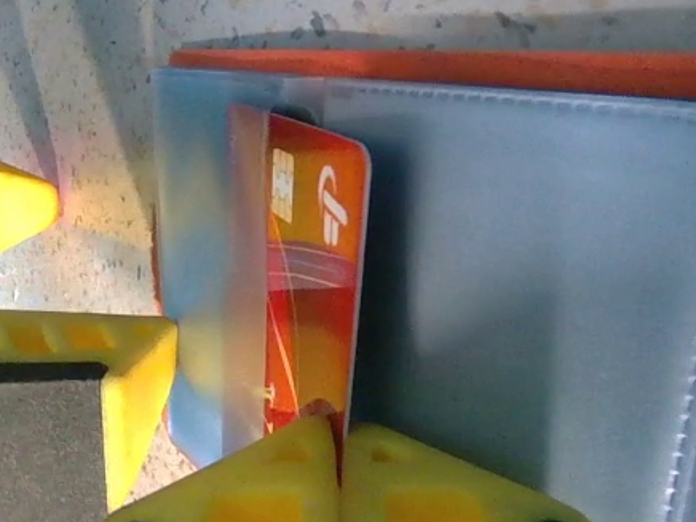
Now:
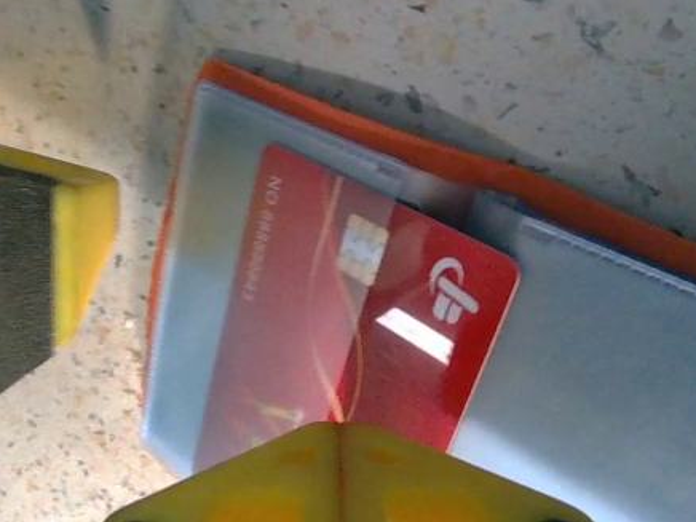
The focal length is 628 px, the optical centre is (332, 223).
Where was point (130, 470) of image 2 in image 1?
hidden
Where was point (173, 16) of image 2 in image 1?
[153, 28]
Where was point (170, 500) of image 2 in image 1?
on the gripper
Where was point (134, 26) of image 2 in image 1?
[131, 48]
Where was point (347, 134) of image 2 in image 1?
[260, 71]
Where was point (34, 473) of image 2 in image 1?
hidden
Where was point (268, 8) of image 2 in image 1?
out of view
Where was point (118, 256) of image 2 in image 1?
[138, 266]
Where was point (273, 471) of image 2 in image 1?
on the gripper
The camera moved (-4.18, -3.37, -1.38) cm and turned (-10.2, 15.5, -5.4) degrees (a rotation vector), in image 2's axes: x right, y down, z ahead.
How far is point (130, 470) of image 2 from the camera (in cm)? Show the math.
Same point in image 1: hidden, so can't triangulate
Estimated depth ≈ 18.2 cm
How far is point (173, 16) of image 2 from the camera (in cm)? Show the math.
Same point in image 1: (153, 28)
Lens distortion: small
Corrected for the turn = (153, 28) rotated by (10.2, -15.5, 5.4) degrees = (-47, -169)
Shift in x = -47 - 173 = -220 px
Pixels from centre = -47 - 332 = -379 px
Depth = (focal length * move right - pixels from centre * move ahead) / shift = (628 * (-4.18) - (-379) * (-1.38)) / (-220) = (-2625.04 - 523.02) / (-220) = -3148.06 / (-220) = 14.3 cm
